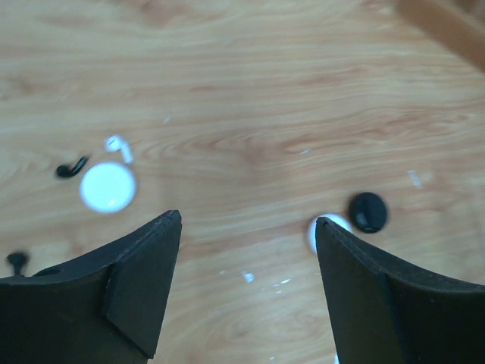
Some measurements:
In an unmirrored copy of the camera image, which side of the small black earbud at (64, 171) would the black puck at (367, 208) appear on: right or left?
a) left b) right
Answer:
b
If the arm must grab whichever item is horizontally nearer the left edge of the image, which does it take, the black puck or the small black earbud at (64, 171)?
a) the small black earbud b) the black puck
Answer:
a
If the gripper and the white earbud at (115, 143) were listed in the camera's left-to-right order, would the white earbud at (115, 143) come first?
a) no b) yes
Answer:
b
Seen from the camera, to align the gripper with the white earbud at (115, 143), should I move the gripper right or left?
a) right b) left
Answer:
b
